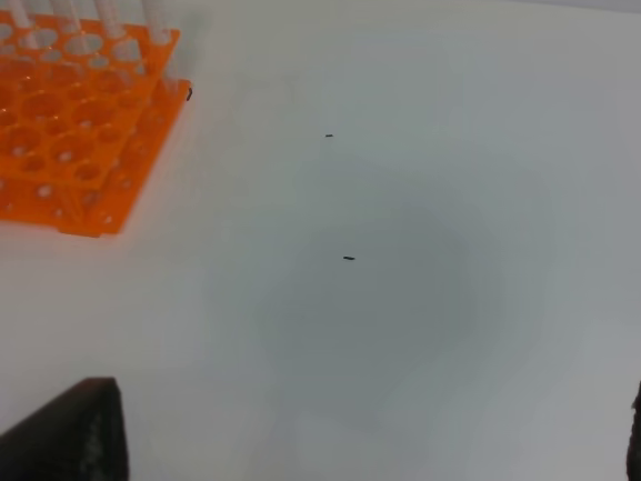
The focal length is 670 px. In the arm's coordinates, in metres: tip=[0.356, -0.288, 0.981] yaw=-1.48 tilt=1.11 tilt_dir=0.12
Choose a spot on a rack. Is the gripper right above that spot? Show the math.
Rack: at (78, 129)
Spot straight below the gripper: below the picture
Error right in the picture ≈ -0.190 m
Error up in the picture ≈ 0.291 m
Picture right, in the arm's axes = (cos(yaw), sin(yaw)) = (cos(-1.48), sin(-1.48)) = (0.091, -0.996)
Picture up, in the arm's axes = (-sin(yaw), cos(yaw)) = (0.996, 0.091)
Move = error right × picture right + error up × picture up = -0.190 × (0.091, -0.996) + 0.291 × (0.996, 0.091) = (0.273, 0.216) m
New position = tip + move = (0.356, -0.288) + (0.273, 0.216) = (0.629, -0.072) m
Distance to move = √(0.273² + 0.216²) = 0.348 m
Lined up (within 0.02 m)? 0.348 ≥ 0.02, so no
